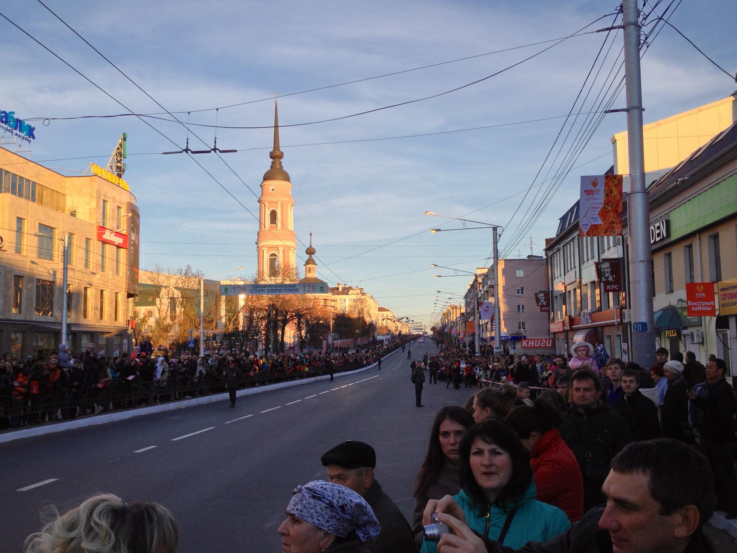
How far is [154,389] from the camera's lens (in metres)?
26.0

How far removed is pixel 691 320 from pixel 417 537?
73.6 feet

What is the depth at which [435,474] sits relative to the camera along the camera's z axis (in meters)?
4.45

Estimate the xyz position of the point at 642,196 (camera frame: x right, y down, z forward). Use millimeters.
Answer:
(4856, -1423, 11654)

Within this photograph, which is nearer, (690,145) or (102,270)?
(690,145)

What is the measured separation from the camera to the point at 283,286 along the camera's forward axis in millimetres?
46730

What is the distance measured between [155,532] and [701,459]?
74.8 inches

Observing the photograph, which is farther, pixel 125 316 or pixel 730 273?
pixel 125 316

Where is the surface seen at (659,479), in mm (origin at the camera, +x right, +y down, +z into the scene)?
(984, 687, 2222)

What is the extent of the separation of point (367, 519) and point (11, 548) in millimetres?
5874

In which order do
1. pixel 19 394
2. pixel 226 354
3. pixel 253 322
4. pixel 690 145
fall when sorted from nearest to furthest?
pixel 19 394, pixel 690 145, pixel 226 354, pixel 253 322

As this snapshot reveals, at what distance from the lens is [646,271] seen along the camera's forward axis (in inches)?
453

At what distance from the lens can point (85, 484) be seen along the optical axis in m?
10.4

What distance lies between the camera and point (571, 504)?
13.6 ft

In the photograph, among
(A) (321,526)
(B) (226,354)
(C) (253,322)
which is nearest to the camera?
(A) (321,526)

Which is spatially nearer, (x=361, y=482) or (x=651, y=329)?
(x=361, y=482)

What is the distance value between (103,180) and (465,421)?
173ft

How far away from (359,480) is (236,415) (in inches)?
781

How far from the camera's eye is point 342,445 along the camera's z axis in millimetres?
3896

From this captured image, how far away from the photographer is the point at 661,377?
11.4 meters

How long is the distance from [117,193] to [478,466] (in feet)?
185

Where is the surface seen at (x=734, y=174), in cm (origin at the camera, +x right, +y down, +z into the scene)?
(1042, -290, 1868)

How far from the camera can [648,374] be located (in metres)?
9.52
